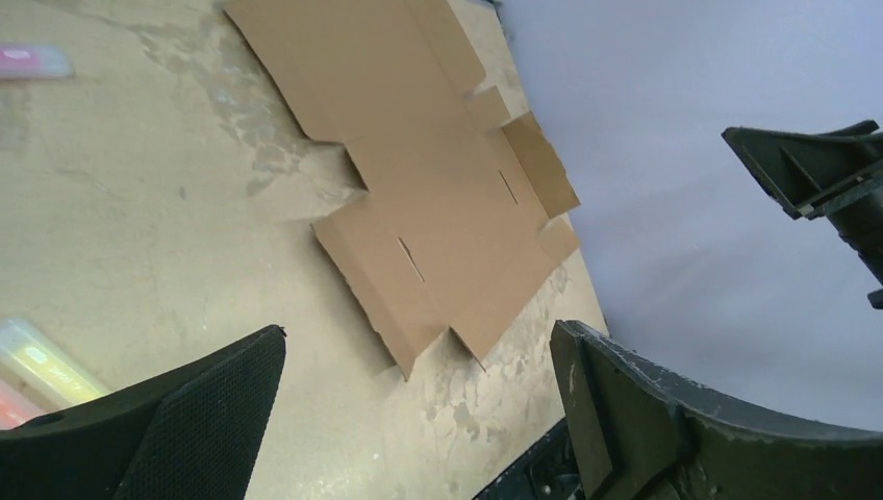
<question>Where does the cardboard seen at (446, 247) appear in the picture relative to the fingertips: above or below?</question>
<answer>The cardboard seen at (446, 247) appears above the fingertips in the picture.</answer>
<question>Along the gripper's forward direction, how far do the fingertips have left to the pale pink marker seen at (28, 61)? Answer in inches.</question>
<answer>9.1 inches or so.</answer>
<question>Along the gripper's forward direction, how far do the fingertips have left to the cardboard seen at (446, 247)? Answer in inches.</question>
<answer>12.1 inches or so.</answer>
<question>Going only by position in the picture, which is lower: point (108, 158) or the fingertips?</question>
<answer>In the picture, the fingertips appear lower than point (108, 158).</answer>
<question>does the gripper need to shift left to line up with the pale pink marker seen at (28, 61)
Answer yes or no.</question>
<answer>Yes</answer>
